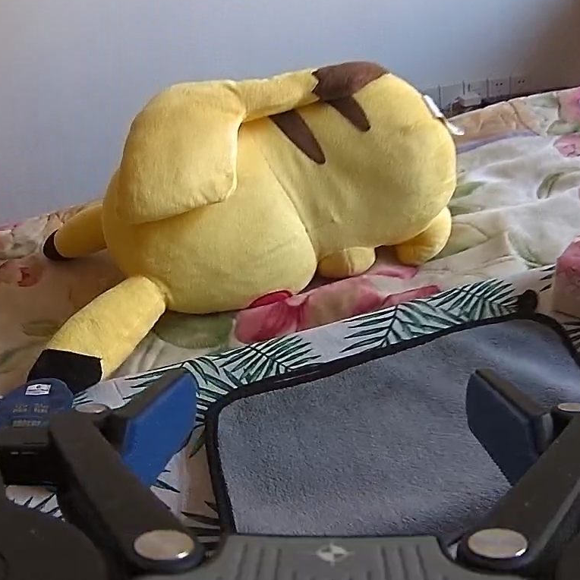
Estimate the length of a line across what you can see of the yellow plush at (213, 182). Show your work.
Physical size ≈ 22.5 cm
Edge pixels: (177, 85), (256, 298)
Apparent size = √((256 − 177)² + (298 − 85)²) = 227 px
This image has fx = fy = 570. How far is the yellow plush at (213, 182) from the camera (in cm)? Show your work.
Distance from the camera = focal length × physical size / apparent size = 570 × 22.5 / 227 = 56.5 cm
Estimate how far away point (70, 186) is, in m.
1.493
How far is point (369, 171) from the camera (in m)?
0.564
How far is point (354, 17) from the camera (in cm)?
147.4
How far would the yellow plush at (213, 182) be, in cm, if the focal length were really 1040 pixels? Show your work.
Distance from the camera = focal length × physical size / apparent size = 1040 × 22.5 / 227 = 103.1 cm
